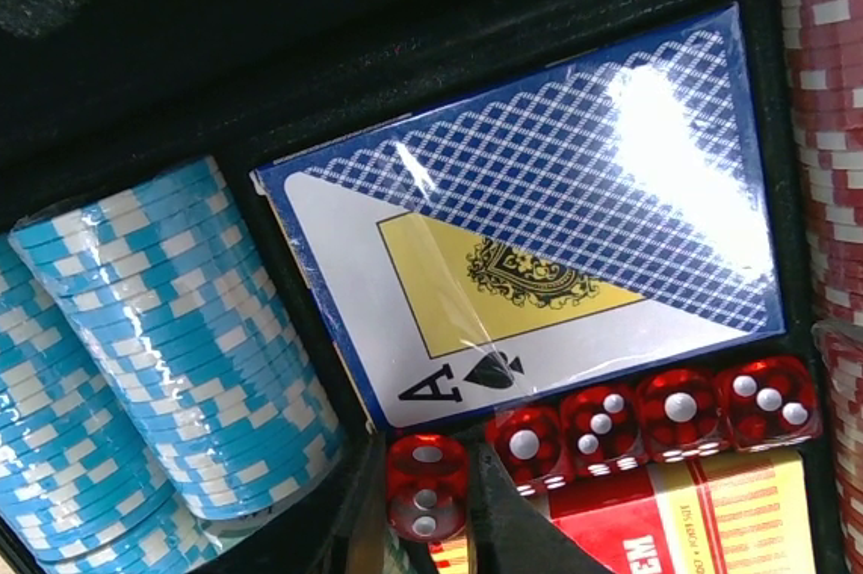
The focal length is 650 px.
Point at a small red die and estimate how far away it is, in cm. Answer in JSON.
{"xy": [426, 459], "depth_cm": 13.9}
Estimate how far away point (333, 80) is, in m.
0.107
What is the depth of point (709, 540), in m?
0.157
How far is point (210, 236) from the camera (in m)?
0.120
